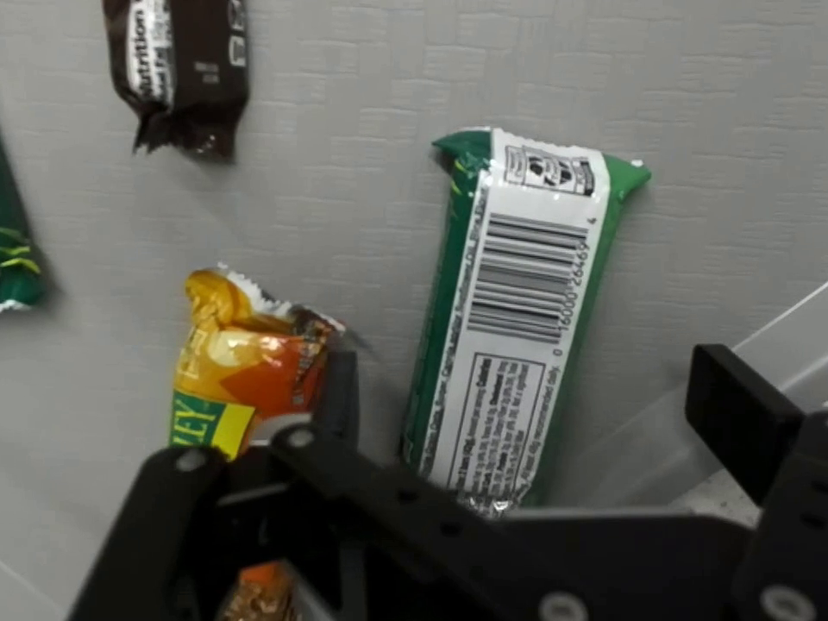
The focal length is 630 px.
Would shifting the orange-and-yellow packet at pixel 252,360 to the right, in the camera's view, reduce its clearance from the barcode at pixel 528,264?
Answer:
Yes
Which side, left or right, should the arm veer to avoid clipping the orange-and-yellow packet at pixel 252,360?
Answer:
Right
If a level laser beam moves downward across the image from its top, which of the barcode or the orange-and-yellow packet at pixel 252,360 does it cross first?
Answer:
The barcode
